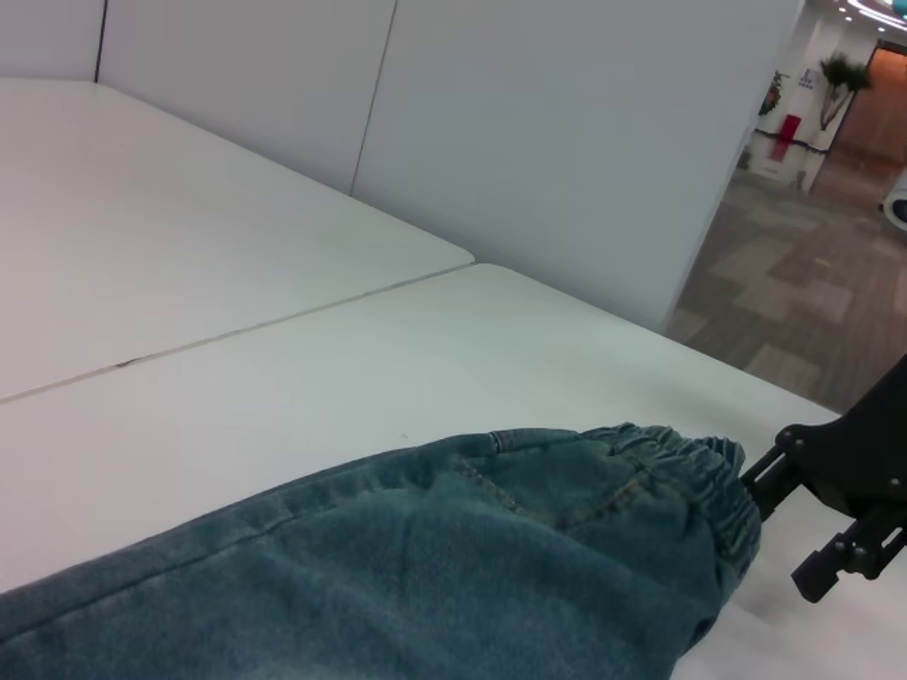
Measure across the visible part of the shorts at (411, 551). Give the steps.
Real size ≈ 30.1 cm
Edge pixels: (116, 551), (756, 551)
Apparent size = 756 - 116 = 640 px
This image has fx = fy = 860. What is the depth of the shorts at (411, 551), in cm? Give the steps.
Distance = focal length * real size / apparent size = 860 * 30.1 / 640 = 40.4 cm
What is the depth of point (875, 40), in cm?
480.7
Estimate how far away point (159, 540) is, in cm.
36.0
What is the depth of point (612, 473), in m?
0.46
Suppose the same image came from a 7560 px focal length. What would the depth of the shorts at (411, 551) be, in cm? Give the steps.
Distance = focal length * real size / apparent size = 7560 * 30.1 / 640 = 355.6 cm
